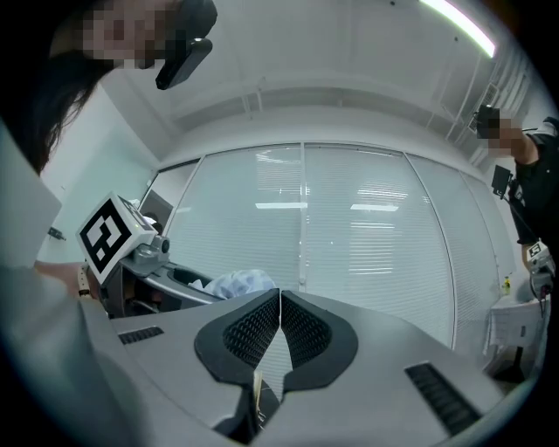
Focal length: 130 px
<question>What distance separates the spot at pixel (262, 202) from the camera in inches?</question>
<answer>Roughly 32.4 inches.</answer>
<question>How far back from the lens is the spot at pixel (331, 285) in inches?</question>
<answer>Roughly 22.4 inches.</answer>
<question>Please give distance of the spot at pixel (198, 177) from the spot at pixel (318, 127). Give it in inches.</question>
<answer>Close to 49.2 inches.</answer>
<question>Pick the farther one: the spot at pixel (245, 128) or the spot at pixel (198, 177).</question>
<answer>The spot at pixel (245, 128), by depth.</answer>
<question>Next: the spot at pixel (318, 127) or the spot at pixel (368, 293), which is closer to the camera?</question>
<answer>The spot at pixel (368, 293) is nearer.</answer>
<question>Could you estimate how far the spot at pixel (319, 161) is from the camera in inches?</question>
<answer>Estimated at 36.5 inches.</answer>
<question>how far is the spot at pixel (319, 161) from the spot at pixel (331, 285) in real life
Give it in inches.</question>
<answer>My estimate is 33.3 inches.</answer>
